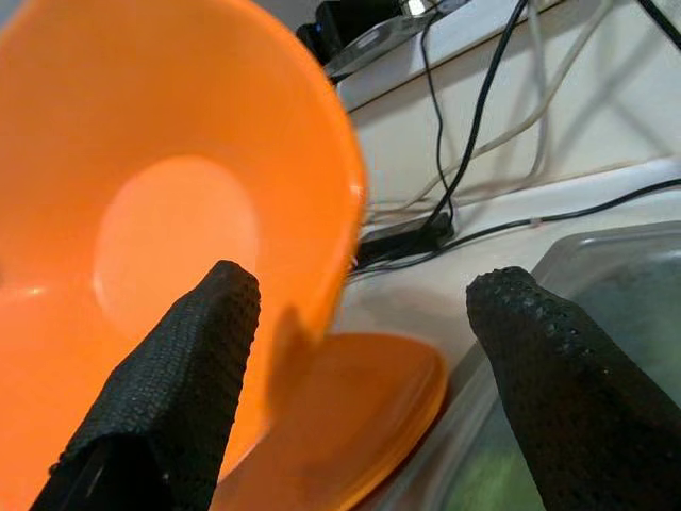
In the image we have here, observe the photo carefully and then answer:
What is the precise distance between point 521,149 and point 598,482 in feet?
1.47

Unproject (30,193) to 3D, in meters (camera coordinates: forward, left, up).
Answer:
(0.188, 0.138, 0.025)

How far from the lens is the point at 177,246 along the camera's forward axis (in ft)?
0.60

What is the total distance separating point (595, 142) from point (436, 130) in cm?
16.9

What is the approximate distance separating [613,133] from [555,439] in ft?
1.39

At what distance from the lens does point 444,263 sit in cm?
47.6

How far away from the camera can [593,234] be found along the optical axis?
14.60 inches

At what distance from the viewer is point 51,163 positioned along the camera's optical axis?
0.19m

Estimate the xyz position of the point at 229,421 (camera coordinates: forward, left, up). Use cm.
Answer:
(7.5, 2.0, -3.1)

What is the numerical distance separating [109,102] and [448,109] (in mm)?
391

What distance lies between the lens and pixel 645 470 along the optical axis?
5.5 centimetres

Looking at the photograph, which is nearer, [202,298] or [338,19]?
[202,298]

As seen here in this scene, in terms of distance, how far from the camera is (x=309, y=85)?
0.12 metres

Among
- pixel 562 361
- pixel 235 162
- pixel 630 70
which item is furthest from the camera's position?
pixel 630 70

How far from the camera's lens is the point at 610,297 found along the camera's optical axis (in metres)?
0.31

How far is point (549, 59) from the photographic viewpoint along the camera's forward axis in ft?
1.30

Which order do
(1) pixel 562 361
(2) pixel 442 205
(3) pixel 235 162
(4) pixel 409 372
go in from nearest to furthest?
(1) pixel 562 361
(3) pixel 235 162
(4) pixel 409 372
(2) pixel 442 205

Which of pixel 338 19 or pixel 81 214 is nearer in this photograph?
pixel 81 214

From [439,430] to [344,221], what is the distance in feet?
0.56

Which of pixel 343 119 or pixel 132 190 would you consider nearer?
pixel 343 119

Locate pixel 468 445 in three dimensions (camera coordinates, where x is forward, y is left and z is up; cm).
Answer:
(22.5, -6.9, -10.5)

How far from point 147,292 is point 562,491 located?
0.556ft

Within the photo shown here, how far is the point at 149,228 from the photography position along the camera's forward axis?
0.625 ft
